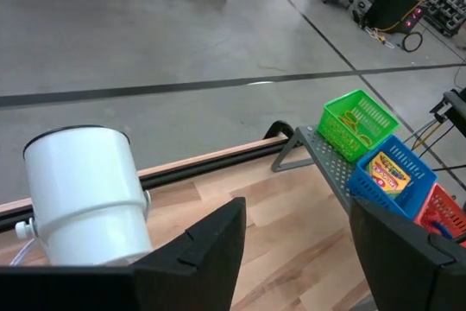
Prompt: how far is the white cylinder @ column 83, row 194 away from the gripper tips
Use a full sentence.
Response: The white cylinder @ column 83, row 194 sits 0.259 metres from the gripper's fingertips.

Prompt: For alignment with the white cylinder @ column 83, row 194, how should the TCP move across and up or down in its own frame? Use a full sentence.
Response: The alignment correction needed for the white cylinder @ column 83, row 194 in the gripper's frame is 0.200 metres left and 0.072 metres down.

